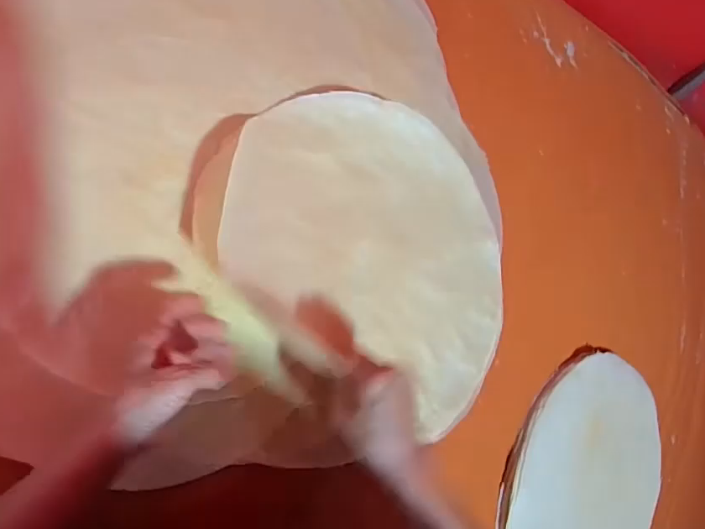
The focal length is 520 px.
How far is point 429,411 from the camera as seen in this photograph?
1.768 ft

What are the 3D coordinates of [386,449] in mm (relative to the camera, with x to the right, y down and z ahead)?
(33, 138, 375)

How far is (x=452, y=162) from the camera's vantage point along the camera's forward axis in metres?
0.615

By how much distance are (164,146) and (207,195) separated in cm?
7.6

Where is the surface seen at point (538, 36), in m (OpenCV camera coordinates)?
(0.388, -0.410, 0.883)

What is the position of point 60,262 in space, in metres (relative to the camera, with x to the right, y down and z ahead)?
(-0.249, 0.001, 0.394)

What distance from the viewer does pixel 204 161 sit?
18.74 inches

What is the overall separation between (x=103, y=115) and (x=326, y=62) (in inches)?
11.20

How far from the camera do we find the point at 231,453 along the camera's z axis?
43.1 cm

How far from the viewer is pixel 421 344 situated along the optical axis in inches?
21.84

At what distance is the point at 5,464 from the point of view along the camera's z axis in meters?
0.313

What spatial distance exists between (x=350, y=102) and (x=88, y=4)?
313mm

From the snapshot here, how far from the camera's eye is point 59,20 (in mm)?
435

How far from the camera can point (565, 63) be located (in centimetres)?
91.6

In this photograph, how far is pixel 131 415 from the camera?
287 mm
